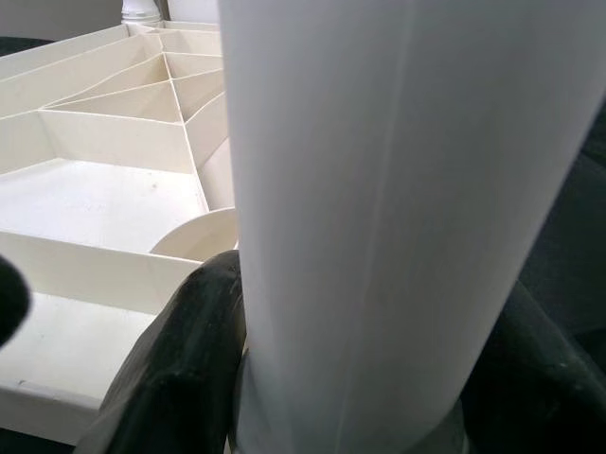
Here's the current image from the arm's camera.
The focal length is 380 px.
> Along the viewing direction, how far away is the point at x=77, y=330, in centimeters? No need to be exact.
approximately 14 cm
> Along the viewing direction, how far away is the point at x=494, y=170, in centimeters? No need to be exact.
approximately 5 cm
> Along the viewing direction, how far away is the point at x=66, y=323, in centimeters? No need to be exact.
approximately 14 cm
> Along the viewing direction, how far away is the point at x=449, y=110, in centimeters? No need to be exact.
approximately 4 cm
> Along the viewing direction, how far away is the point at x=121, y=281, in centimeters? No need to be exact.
approximately 14 cm
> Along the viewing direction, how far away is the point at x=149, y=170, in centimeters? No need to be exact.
approximately 24 cm
